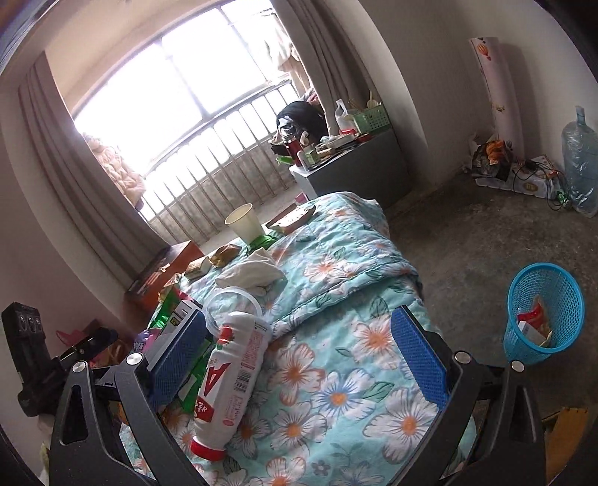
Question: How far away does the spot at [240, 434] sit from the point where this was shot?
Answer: Maybe 20.2 centimetres.

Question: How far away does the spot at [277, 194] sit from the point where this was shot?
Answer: Maybe 243.8 centimetres.

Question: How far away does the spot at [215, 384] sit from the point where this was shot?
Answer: Maybe 21.2 centimetres.

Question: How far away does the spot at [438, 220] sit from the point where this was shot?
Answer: Maybe 97.0 centimetres.

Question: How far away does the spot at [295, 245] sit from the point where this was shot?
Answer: Maybe 43.1 centimetres.

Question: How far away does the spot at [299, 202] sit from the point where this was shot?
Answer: Maybe 196.1 centimetres.

